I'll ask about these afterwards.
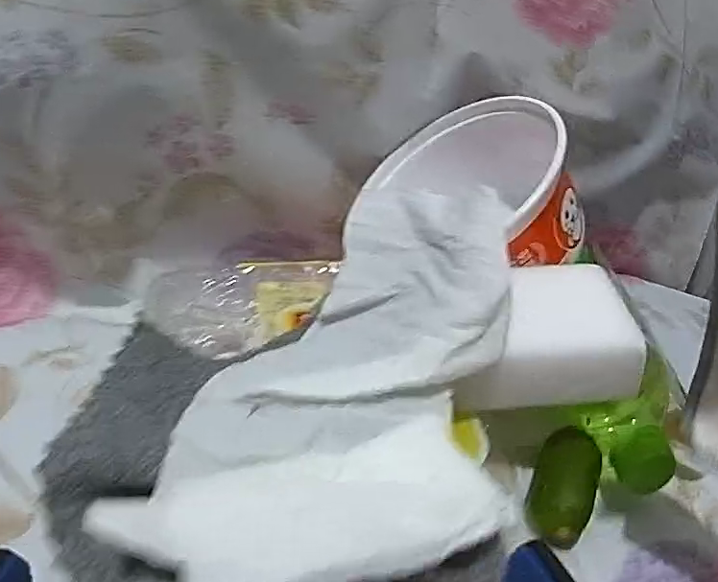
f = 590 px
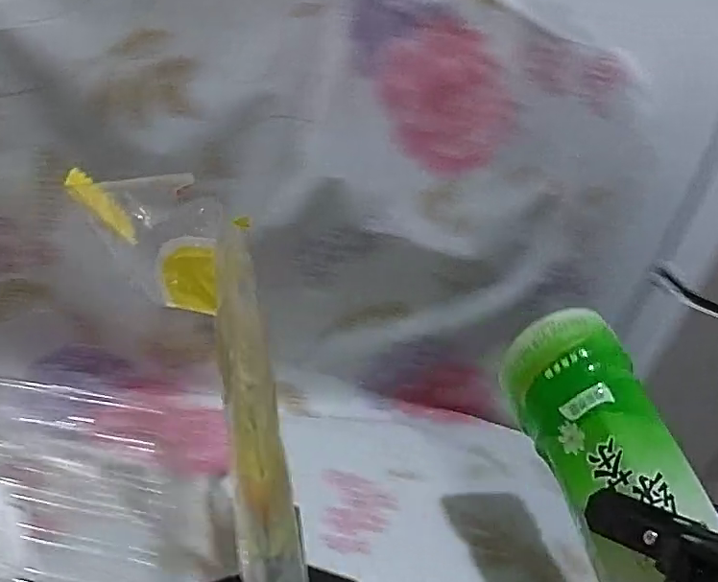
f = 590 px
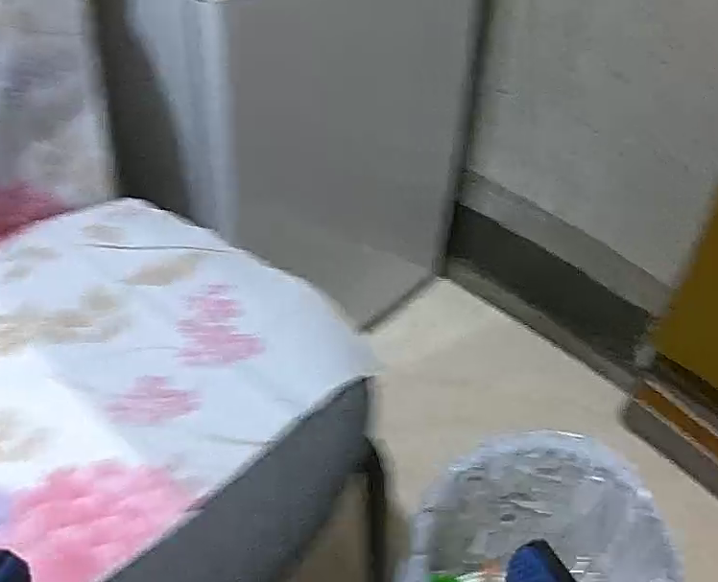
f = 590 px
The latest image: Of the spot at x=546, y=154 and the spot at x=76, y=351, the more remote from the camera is the spot at x=546, y=154.
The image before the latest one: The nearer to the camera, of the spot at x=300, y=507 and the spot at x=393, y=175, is the spot at x=300, y=507.
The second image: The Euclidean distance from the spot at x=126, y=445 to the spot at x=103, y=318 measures 79 mm.
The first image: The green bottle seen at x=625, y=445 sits 248 mm from the camera.
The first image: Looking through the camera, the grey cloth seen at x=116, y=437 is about 187 mm away.
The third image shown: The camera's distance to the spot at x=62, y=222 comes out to 447 mm.
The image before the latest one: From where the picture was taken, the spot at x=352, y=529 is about 313 mm away.
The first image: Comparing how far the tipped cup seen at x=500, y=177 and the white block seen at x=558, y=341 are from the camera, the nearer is the white block.
